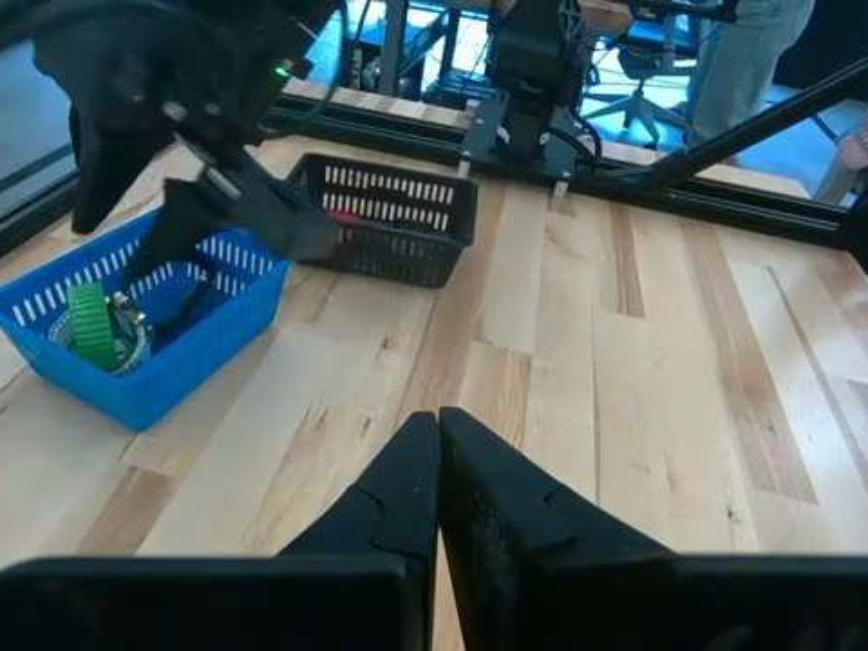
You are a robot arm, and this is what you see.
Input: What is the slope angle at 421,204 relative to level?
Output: 75 degrees
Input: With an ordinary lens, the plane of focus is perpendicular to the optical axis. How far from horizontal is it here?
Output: 52 degrees
